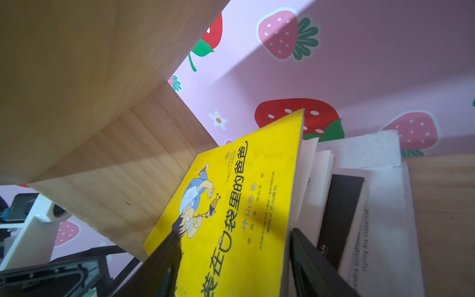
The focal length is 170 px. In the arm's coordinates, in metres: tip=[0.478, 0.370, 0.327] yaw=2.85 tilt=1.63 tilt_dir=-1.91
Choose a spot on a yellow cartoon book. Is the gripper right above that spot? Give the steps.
Yellow cartoon book: pixel (231, 192)
Where the gripper would land: (249, 257)
Offset right in the image ≈ -0.008 m
Offset up in the image ≈ 0.055 m
Image right, in the arm's axes = (cos(yaw), sin(yaw)) = (cos(2.85), sin(2.85)) = (-0.958, 0.287)
Image up, in the arm's axes = (-sin(yaw), cos(yaw)) = (-0.287, -0.958)
Move = offset right × image right + offset up × image up = -0.008 × (-0.958, 0.287) + 0.055 × (-0.287, -0.958) = (-0.008, -0.055) m
Target = tip + move = (0.478, 0.370) + (-0.008, -0.055) = (0.470, 0.315) m
Distance to move = √((-0.008)² + (-0.055)²) = 0.056 m
Lined up (within 0.02 m)? 0.056 ≥ 0.02, so no
